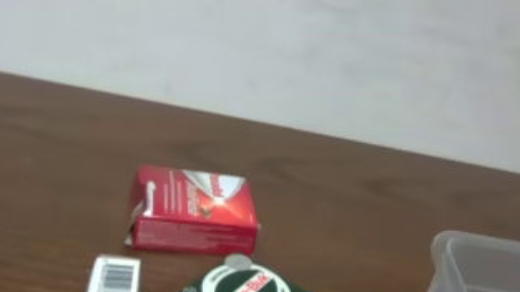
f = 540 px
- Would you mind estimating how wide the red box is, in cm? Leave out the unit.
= 8.8
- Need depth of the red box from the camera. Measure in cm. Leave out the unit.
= 38.5
